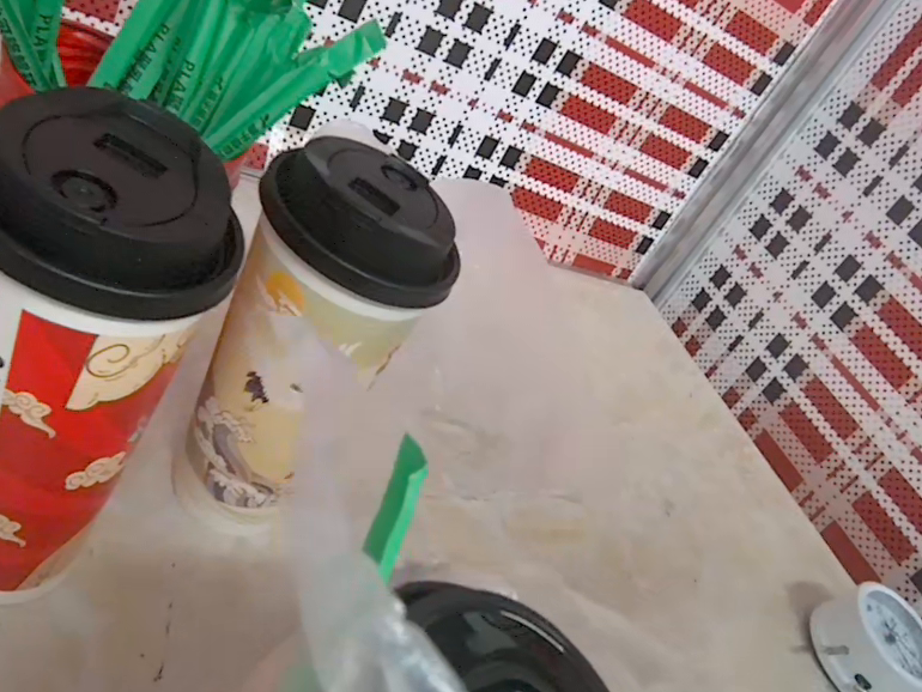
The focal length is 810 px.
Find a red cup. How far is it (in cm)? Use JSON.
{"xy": [82, 180], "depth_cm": 23.4}
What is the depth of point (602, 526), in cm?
57.3
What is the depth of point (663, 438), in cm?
71.2
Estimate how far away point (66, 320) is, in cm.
23.4
